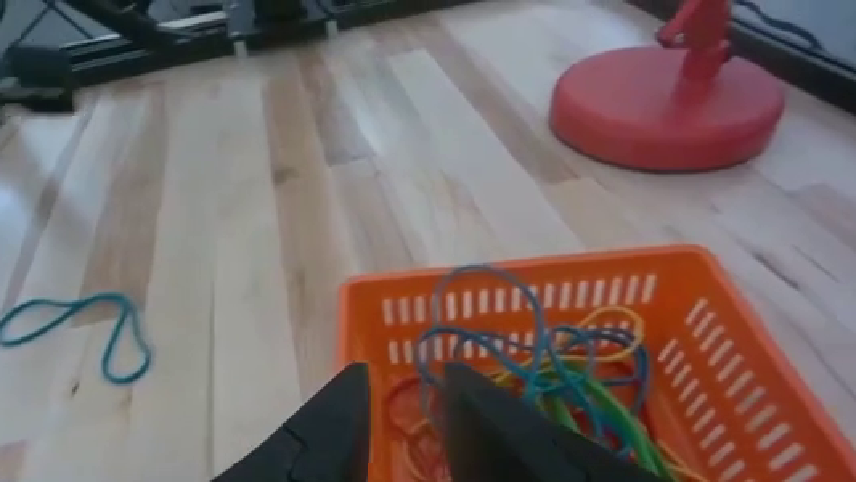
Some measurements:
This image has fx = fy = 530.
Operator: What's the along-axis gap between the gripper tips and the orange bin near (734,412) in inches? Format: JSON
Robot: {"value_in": 2.7}
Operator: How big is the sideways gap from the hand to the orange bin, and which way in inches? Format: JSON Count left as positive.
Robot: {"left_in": -5.0}
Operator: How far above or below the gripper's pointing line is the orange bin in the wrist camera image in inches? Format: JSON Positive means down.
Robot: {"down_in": 2.1}
